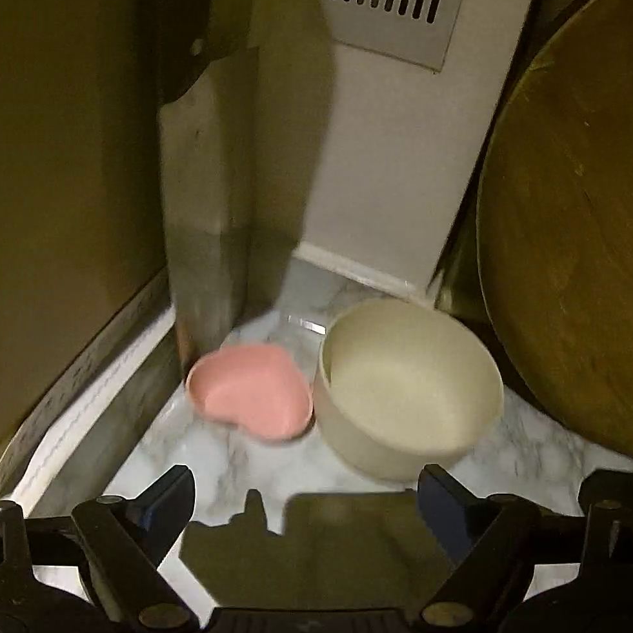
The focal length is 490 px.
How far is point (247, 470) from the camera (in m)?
0.285
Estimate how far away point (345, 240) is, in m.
0.328
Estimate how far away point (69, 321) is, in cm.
20.5
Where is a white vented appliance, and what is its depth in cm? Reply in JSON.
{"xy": [397, 122], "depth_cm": 25.7}
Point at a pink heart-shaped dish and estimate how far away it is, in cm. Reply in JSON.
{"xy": [251, 390], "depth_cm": 31.8}
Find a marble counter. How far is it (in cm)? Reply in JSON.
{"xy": [248, 464], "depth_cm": 28.8}
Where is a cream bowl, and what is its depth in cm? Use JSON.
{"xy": [406, 390], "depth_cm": 34.6}
